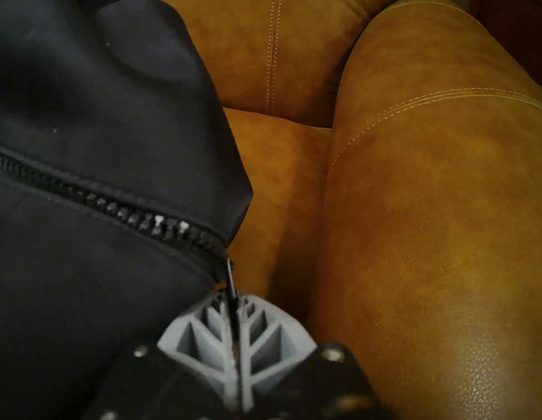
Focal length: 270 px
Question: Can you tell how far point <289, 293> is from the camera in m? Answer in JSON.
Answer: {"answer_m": 0.246}

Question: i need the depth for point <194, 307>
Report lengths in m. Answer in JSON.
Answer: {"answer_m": 0.097}

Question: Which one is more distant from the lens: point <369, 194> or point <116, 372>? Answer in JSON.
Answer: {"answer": "point <369, 194>"}

